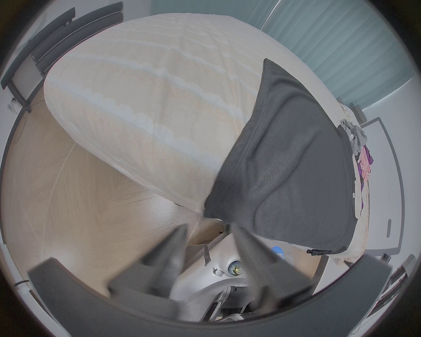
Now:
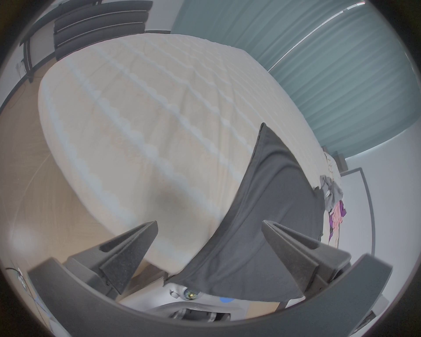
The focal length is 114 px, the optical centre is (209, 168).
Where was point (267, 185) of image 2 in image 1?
[286, 101]
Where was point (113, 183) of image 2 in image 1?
[125, 97]
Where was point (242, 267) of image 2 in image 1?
[285, 185]
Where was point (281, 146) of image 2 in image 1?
[290, 77]
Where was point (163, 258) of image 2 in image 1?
[185, 168]
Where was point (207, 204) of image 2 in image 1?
[226, 107]
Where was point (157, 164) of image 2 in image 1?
[168, 78]
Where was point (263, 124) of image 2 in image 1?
[266, 59]
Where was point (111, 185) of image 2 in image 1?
[123, 99]
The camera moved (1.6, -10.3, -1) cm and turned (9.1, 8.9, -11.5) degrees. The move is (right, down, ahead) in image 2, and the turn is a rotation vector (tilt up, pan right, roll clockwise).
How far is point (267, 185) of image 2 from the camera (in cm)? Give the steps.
Match in image 1: (286, 101)
Lens distortion: too large to triangulate
Estimated depth ~ 21.8 cm
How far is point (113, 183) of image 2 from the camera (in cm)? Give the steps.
Match in image 1: (125, 97)
Lens distortion: too large to triangulate
Estimated depth ~ 10.7 cm
